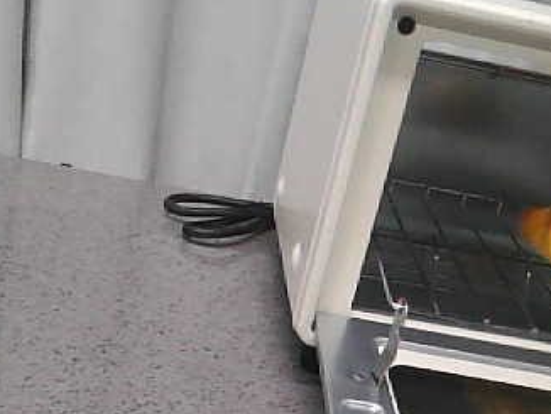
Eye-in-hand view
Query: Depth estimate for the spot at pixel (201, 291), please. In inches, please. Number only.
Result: 20.5
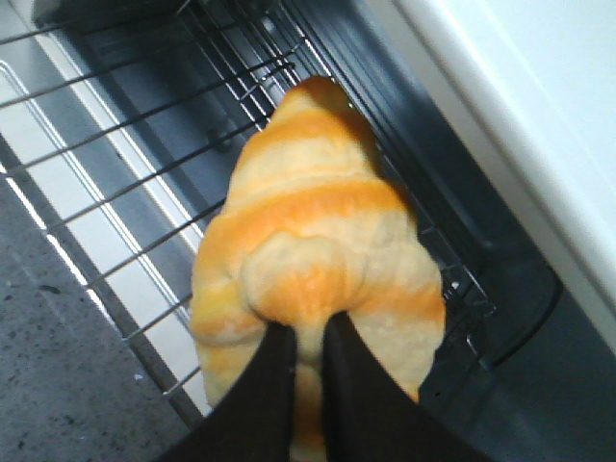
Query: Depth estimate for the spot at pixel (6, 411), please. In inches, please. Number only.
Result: 7.7
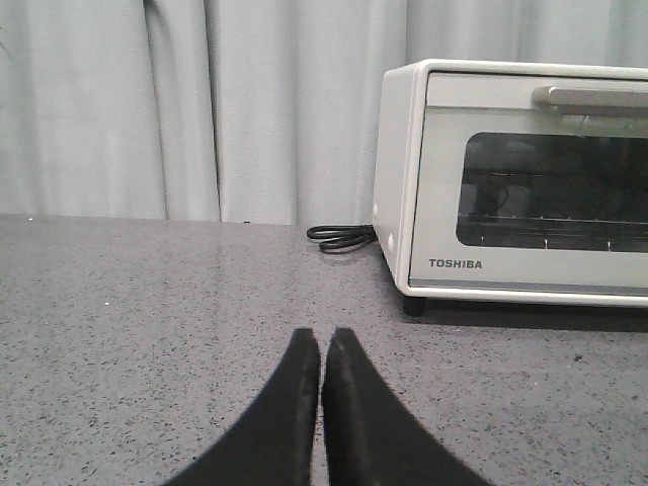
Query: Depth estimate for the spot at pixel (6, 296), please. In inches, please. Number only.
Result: 17.0
